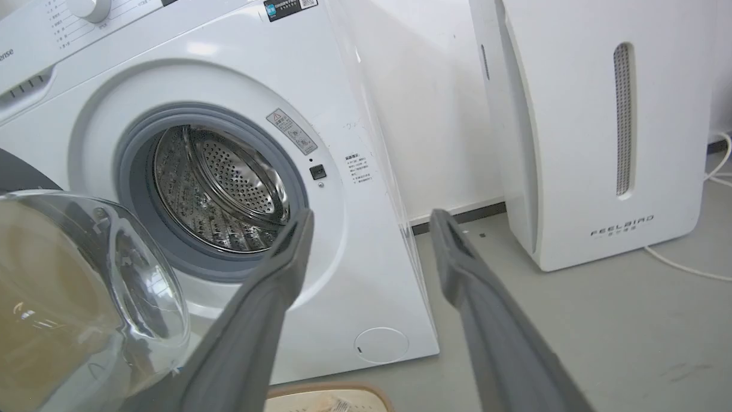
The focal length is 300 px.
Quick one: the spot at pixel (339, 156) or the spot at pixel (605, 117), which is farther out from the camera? The spot at pixel (605, 117).
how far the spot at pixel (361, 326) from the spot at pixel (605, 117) 62.8 centimeters.
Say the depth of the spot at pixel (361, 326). 61.0 centimeters.
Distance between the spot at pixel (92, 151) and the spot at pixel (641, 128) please 100.5 centimeters.
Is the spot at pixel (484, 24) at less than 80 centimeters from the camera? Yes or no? Yes.
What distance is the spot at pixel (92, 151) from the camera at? 48.7 centimeters.
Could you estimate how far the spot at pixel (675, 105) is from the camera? 52.0 centimeters.
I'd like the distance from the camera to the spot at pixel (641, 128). 54.6 centimeters.
